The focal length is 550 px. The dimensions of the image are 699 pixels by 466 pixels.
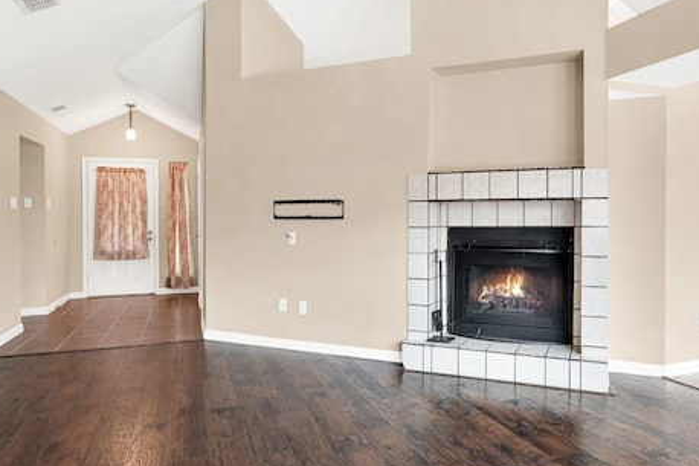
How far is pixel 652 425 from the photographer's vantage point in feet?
8.88

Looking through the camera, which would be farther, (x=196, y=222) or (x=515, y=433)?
(x=196, y=222)

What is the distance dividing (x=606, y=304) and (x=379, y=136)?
196cm

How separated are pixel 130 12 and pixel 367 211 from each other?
8.06 feet

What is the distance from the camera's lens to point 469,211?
154 inches

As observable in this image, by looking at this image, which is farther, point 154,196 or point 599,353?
point 154,196

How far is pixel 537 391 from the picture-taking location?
3298 millimetres

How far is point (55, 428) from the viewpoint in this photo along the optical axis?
9.45ft

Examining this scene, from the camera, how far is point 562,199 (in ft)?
11.5

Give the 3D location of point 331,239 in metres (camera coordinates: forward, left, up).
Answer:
(4.31, 0.13, -0.05)

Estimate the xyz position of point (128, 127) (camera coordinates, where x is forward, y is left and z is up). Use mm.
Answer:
(7853, 3033, 1458)

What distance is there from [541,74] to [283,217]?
7.39 ft

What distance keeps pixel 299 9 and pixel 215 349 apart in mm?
3212

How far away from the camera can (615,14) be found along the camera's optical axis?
4582 millimetres

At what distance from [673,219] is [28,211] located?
655 cm

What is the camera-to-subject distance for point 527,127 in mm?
3660

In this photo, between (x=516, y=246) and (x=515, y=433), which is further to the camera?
(x=516, y=246)

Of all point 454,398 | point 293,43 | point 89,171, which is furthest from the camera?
point 89,171

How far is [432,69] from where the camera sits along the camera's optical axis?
3853 millimetres

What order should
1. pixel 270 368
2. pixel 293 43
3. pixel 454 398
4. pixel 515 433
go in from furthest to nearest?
pixel 293 43
pixel 270 368
pixel 454 398
pixel 515 433

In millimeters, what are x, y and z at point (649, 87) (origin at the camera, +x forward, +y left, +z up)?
(3453, -1964, 950)

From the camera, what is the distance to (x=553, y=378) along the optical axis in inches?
133

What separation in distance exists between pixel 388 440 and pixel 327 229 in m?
2.03
